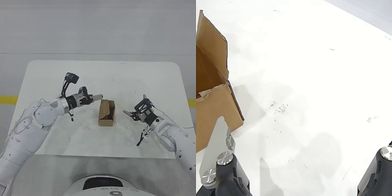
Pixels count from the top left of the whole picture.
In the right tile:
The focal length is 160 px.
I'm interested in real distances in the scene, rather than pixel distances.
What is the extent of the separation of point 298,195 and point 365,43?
1.017ft

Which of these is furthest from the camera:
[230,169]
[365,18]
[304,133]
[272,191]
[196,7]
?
[365,18]

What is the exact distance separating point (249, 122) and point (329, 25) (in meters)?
0.28

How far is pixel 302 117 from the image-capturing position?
0.23 meters

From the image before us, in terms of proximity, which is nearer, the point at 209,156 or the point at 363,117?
the point at 209,156

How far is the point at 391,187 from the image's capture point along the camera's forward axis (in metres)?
0.06

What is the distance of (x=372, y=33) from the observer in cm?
34.9

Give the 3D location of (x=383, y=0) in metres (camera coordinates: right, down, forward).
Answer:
(1.080, -1.210, 1.883)

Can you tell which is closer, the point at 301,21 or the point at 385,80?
the point at 385,80

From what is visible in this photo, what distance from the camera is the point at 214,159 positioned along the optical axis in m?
0.09

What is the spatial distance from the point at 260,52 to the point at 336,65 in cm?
14.1

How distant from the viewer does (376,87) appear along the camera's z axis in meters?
0.26

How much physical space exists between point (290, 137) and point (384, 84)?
18.7cm

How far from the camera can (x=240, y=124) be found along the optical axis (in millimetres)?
217

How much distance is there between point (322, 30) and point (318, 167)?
0.28 meters

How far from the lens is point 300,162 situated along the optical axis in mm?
191

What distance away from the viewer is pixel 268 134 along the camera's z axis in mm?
213

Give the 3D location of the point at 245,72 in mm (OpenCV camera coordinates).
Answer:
(-81, -40, 275)

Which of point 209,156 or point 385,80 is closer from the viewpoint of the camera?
point 209,156

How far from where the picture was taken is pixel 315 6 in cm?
40.7

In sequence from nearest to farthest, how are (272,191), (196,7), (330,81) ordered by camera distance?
(272,191)
(330,81)
(196,7)

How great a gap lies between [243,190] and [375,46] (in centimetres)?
34.8

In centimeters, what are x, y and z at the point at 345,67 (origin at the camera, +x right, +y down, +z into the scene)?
(8.9, -5.3, 28.5)
